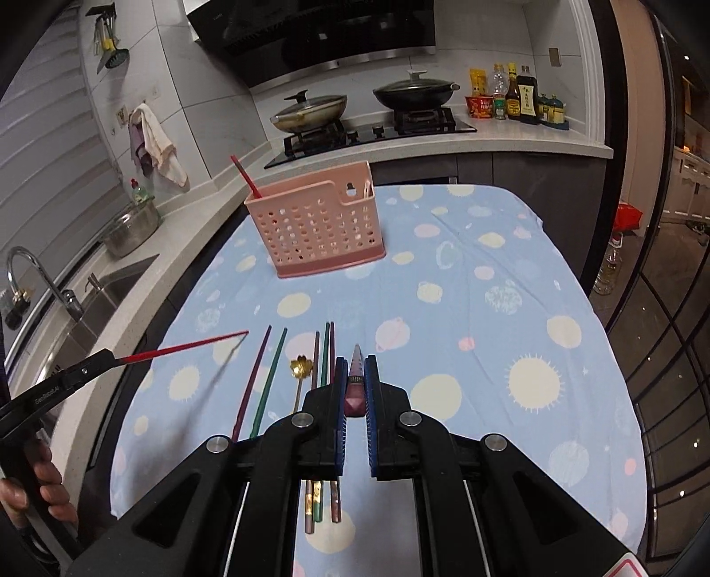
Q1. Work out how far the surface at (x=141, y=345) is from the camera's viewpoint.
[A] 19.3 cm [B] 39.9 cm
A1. B

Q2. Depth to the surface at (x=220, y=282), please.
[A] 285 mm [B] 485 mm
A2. B

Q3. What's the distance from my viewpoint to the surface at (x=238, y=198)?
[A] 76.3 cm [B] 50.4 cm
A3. A

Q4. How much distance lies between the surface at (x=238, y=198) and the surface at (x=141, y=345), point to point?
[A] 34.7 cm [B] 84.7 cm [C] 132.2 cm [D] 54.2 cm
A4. D

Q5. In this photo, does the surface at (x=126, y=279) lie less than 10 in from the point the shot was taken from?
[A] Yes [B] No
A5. B

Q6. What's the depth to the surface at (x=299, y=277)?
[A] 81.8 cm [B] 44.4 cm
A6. B

